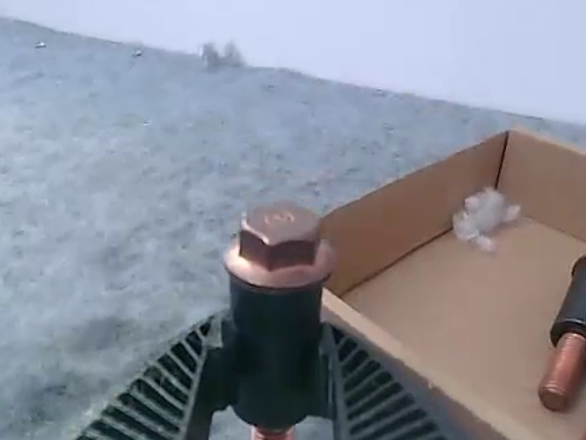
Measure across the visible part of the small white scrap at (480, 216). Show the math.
Actual span ≈ 1.9 cm
Endpoints: (464, 203), (497, 229)
Span in the image = √((497 - 464)² + (229 - 203)²) = 42 px
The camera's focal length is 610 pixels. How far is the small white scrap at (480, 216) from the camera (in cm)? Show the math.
Depth = focal length × actual span / span in the image = 610 × 1.9 / 42 = 27.6 cm
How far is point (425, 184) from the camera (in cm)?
25.2
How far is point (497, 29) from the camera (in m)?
0.414
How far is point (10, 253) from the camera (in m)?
0.259
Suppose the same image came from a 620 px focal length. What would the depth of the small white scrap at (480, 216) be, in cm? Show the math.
Depth = focal length × actual span / span in the image = 620 × 1.9 / 42 = 28.0 cm
